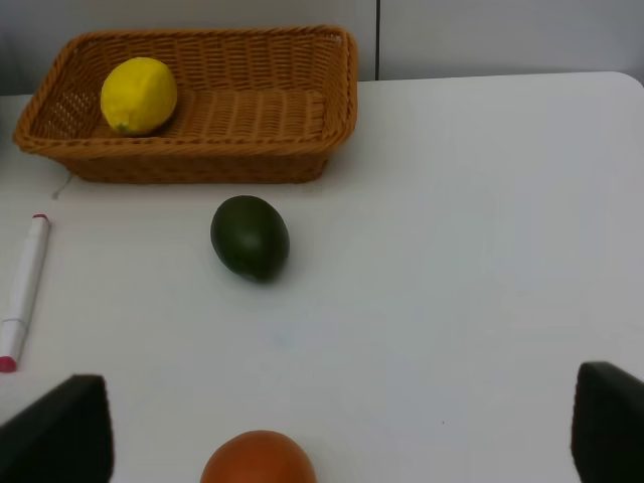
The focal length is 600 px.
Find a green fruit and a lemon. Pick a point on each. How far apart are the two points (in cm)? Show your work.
Green fruit: pixel (250, 236), depth ≈ 45.8 cm
Lemon: pixel (139, 94), depth ≈ 59.6 cm
Difference across the image ≈ 18.7 cm
Depth difference = 59.6 - 45.8 = 13.8 cm
Total distance = √(difference across the image² + depth difference²) = √(18.7² + 13.8²) = 23.2 cm
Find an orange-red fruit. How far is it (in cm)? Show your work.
Pixel: (260, 459)
Opposite edges: (210, 456), (308, 456)
Size in pixels = 308 - 210 = 98 px
Real size ≈ 5.6 cm
Depth = focal length · real size / size in pixels = 600 · 5.6 / 98 = 34.3 cm
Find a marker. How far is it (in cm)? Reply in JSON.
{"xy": [23, 286], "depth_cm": 49.2}
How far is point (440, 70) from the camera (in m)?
0.745
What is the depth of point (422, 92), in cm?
68.5
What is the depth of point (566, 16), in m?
0.682
